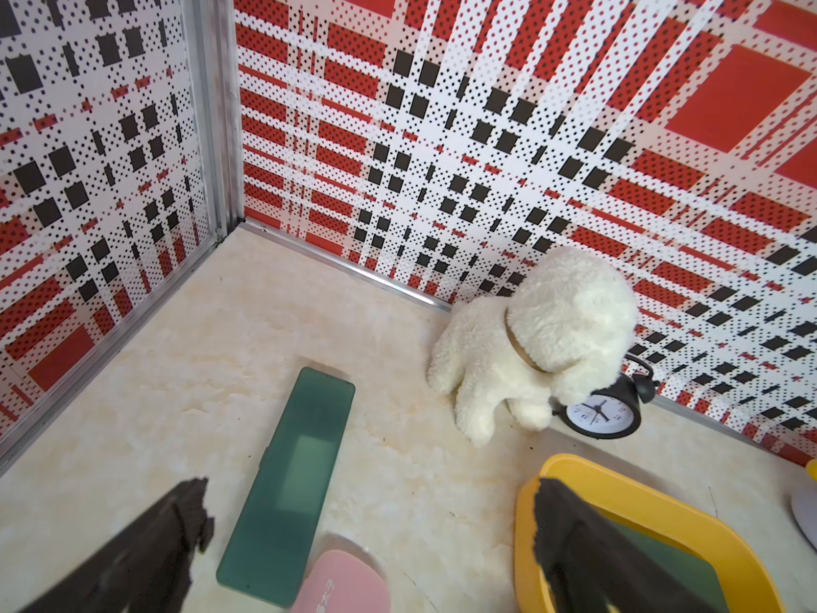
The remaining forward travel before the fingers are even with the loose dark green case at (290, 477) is 6.4 inches.
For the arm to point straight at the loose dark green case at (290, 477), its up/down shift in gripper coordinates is 7.9 inches down.
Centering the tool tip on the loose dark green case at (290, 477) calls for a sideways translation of 2.9 inches to the left.
